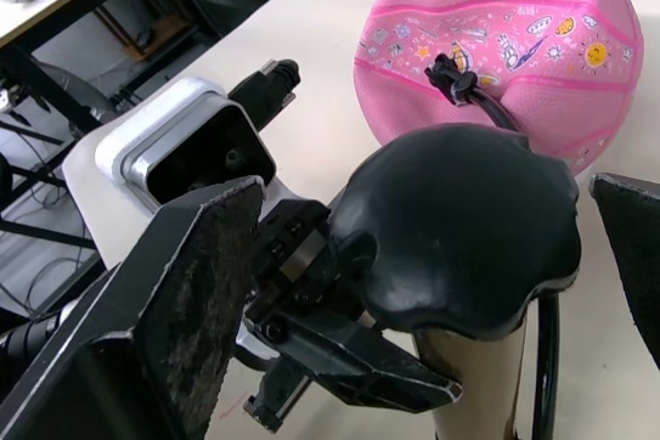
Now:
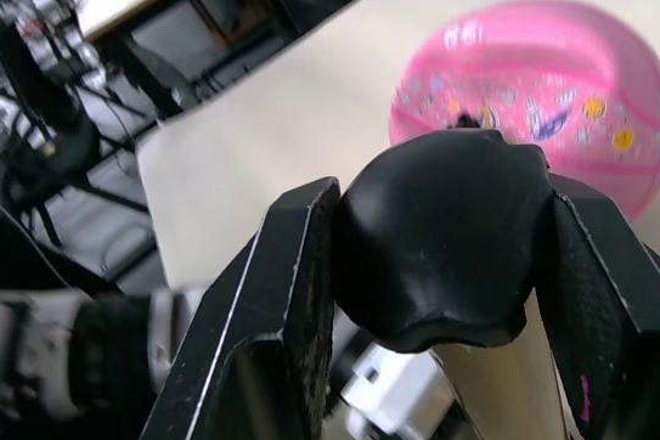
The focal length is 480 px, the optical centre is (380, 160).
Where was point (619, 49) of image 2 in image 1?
out of view
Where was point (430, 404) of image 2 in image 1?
hidden
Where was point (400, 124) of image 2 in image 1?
[367, 77]
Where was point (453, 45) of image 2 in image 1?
out of view
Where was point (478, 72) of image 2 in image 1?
[443, 14]
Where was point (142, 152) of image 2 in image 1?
[70, 163]
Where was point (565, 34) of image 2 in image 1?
out of view
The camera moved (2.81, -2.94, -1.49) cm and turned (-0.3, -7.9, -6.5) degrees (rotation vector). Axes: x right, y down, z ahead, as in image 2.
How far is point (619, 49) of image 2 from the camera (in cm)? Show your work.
Match in image 1: out of view, so can't triangulate
Depth ≈ 23.5 cm
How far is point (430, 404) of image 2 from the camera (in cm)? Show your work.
Match in image 1: hidden, so can't triangulate
Depth ≈ 18.5 cm
